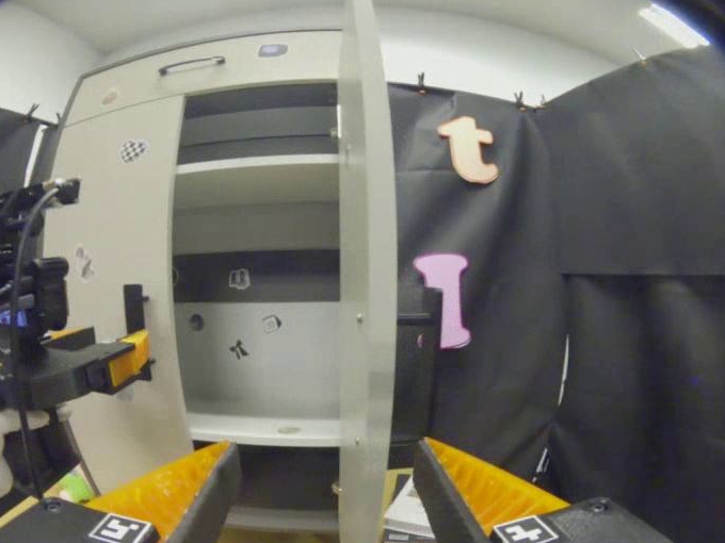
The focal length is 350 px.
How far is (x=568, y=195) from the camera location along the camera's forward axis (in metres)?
0.972

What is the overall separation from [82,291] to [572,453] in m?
1.439

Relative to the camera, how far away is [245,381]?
0.718 m

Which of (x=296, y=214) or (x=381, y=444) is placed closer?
(x=381, y=444)

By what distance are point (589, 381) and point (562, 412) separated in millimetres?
187

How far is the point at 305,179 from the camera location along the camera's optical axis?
0.524 m

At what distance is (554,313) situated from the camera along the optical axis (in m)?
1.005

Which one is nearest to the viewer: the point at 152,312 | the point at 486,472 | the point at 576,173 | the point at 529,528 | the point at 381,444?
the point at 529,528

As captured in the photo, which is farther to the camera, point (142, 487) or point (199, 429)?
point (199, 429)

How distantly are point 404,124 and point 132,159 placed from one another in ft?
2.919

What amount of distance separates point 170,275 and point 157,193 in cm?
13.6

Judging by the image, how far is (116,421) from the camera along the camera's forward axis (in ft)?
1.282

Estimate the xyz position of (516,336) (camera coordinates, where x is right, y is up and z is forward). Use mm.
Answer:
(500, -221, 1007)

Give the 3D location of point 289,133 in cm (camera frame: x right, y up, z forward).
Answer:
(-14.9, 34.8, 68.6)

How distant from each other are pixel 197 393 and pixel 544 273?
3.572 feet

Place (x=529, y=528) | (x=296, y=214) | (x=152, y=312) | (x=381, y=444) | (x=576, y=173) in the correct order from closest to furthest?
1. (x=529, y=528)
2. (x=381, y=444)
3. (x=152, y=312)
4. (x=296, y=214)
5. (x=576, y=173)

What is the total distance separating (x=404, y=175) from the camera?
1.034 metres

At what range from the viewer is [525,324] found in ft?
3.308

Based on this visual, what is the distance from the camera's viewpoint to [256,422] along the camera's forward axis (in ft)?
1.752

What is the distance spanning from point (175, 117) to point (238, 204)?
29.7 cm

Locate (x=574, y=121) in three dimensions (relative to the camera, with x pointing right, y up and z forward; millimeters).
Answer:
(720, 598, 892)

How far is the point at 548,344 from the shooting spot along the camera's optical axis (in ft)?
3.292

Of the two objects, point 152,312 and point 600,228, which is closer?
point 152,312
